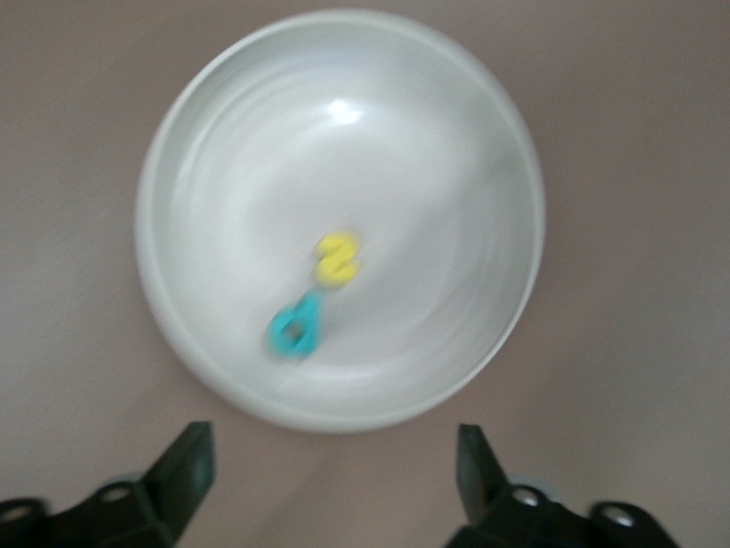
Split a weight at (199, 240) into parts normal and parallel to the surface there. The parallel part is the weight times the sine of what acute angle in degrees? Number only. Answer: 27
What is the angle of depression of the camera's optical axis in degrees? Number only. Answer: 75
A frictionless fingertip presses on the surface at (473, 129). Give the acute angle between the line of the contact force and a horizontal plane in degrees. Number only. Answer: 66
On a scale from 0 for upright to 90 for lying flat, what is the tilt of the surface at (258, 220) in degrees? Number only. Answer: 88
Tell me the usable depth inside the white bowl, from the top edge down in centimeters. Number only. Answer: 2.1
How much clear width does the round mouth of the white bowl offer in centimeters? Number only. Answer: 18.7
